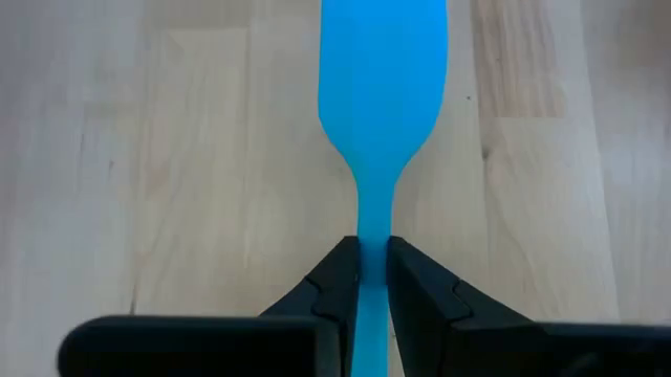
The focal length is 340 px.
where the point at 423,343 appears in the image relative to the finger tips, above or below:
Below.
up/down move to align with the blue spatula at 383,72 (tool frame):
Up by 5 centimetres.
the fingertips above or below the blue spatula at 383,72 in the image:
Below.
